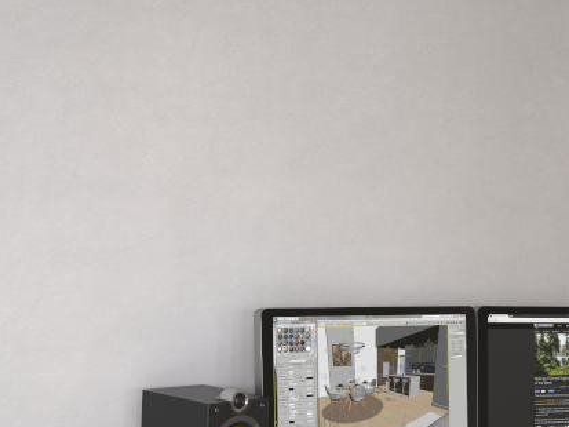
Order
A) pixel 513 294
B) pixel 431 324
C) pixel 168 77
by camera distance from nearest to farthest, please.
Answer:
1. pixel 168 77
2. pixel 431 324
3. pixel 513 294

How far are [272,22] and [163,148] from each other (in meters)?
0.45

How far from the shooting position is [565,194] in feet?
12.1

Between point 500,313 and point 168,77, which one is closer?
point 168,77

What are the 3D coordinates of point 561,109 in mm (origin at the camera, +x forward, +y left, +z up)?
(3675, -809, 301)

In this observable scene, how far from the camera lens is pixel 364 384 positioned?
3165 mm

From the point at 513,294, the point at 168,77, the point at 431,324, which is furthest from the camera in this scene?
the point at 513,294

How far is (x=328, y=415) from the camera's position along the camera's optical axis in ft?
10.1

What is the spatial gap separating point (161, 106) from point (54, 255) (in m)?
0.46

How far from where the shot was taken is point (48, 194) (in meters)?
2.88

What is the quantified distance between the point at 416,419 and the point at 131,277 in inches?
34.3

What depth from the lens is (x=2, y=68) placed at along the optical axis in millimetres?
2822

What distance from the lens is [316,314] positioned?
3093 millimetres

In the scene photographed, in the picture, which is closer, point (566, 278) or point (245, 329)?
point (245, 329)

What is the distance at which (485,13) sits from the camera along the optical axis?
11.6ft

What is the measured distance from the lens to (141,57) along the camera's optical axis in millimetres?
2997

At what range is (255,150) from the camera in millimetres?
3163

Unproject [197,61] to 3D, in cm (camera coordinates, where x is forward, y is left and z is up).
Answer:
(307, 22, 38)

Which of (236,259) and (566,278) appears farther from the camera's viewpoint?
(566,278)

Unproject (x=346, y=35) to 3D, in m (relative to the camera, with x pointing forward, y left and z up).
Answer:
(3.29, -0.16, 0.47)

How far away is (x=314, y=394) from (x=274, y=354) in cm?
16

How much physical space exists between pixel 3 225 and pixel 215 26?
0.74 meters

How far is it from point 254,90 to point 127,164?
0.40 metres
